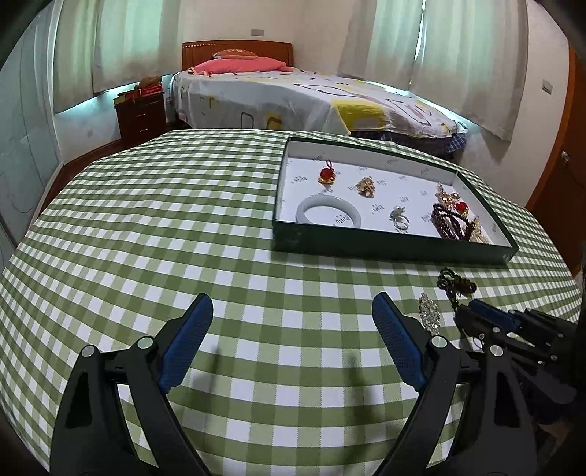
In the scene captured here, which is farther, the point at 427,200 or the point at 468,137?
the point at 468,137

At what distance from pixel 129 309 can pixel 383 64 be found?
6.976 ft

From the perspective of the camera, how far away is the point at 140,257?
18.1 cm

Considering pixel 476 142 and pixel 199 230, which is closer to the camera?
pixel 199 230

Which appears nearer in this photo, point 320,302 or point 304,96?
point 320,302

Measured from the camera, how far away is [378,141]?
1.695 feet

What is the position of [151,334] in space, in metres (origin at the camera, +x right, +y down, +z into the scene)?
(-0.105, 0.073, 0.132)

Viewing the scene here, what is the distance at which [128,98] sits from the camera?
4.045 ft

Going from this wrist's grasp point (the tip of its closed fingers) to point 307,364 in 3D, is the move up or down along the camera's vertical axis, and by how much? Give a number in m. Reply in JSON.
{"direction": "down", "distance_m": 0.051}

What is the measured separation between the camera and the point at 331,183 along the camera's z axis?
30.0cm

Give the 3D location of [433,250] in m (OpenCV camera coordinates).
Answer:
(0.139, 0.014, 0.194)

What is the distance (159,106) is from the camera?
1460 mm

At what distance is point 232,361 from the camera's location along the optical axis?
0.425 feet

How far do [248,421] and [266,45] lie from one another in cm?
296.1

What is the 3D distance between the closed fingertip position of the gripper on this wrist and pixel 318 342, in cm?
4.6

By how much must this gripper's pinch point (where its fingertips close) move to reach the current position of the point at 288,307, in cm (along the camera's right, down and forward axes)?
(-0.3, 1.9, 3.4)

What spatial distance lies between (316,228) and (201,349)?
127 millimetres

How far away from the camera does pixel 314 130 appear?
546mm

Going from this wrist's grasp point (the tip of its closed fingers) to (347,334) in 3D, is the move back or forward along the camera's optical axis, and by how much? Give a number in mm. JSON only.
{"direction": "forward", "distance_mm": 21}

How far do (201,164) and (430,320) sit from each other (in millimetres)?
358

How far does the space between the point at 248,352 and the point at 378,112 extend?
68.7cm

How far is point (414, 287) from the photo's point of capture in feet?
0.608

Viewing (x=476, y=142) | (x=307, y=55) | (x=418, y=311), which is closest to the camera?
(x=418, y=311)

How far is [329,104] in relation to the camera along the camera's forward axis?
0.488 metres

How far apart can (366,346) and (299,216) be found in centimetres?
14.3

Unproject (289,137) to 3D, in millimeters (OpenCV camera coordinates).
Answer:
(-6, -154, 328)

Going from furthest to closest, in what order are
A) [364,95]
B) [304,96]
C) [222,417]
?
[364,95]
[304,96]
[222,417]
